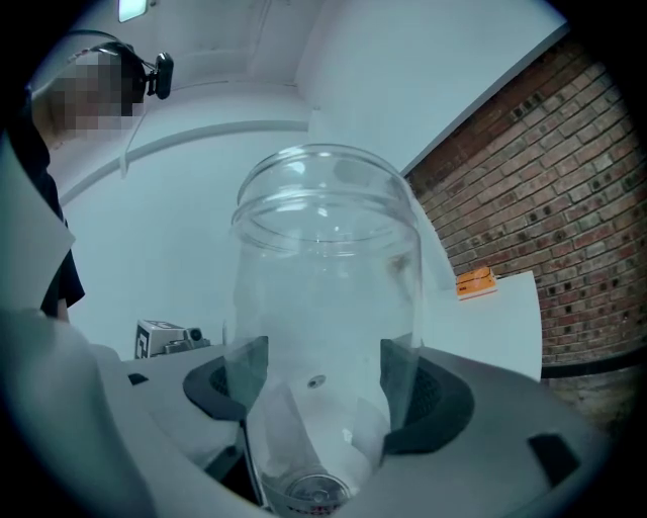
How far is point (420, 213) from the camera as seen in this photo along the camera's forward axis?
30.92 inches

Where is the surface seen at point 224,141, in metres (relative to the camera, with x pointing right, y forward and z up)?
(-0.600, 0.688, 0.708)

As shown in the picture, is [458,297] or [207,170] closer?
[458,297]

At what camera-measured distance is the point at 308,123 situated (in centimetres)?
88.3

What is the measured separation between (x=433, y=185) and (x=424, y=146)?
0.233m

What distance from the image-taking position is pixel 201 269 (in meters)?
0.482

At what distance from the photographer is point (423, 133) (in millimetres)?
509

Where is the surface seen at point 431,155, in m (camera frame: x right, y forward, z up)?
(0.568, 0.621, 0.549)

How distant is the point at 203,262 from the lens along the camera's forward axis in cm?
49.2

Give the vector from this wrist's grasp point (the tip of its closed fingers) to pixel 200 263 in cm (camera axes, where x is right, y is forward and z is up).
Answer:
(-46.3, 38.0, 3.4)

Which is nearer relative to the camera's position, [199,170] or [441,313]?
[441,313]

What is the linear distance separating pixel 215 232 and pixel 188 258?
0.151 meters

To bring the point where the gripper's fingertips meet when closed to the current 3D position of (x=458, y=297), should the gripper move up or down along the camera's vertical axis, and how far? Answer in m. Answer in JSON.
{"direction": "down", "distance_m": 0.098}

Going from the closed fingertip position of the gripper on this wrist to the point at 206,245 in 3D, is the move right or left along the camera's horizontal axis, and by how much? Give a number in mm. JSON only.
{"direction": "left", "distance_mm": 456}

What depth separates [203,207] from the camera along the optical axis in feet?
1.800

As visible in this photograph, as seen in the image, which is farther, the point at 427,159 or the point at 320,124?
the point at 320,124

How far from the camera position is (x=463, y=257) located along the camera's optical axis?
65.1 cm

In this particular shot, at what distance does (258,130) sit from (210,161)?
406 millimetres

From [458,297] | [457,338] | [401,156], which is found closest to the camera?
[457,338]

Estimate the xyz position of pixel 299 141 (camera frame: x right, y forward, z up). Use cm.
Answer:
(-16.4, 86.6, 78.4)

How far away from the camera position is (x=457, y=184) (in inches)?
22.37

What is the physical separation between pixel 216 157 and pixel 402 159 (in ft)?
3.250

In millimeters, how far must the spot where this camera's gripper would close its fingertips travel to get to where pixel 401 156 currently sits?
891

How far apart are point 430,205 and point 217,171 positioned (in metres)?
1.156

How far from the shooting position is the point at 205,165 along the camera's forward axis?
1.993ft

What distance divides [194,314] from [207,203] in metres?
0.463

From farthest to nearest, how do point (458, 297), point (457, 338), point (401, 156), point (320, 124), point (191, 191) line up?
point (320, 124)
point (401, 156)
point (191, 191)
point (458, 297)
point (457, 338)
